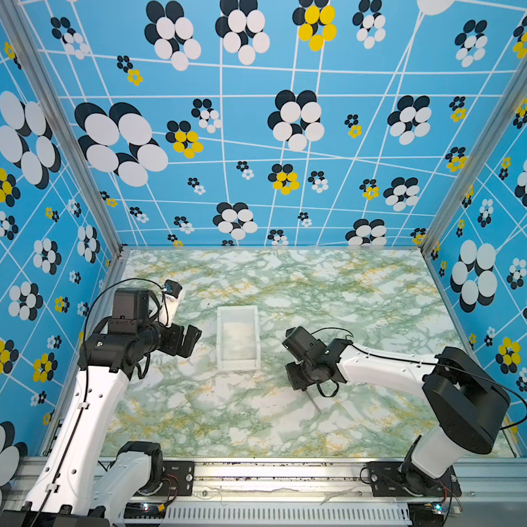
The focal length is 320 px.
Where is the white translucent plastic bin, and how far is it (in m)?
(239, 339), 0.982 m
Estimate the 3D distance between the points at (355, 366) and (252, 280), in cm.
58.7
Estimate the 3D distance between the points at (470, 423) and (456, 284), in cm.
77.5
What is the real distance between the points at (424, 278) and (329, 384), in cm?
54.0
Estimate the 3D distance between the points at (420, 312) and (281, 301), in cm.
44.9
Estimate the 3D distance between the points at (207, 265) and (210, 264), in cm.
1.0
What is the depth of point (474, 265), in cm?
100.3
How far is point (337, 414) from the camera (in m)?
0.85
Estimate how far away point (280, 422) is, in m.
0.84
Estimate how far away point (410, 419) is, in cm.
83.6
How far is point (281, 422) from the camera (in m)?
0.84
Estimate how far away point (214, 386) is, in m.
0.90
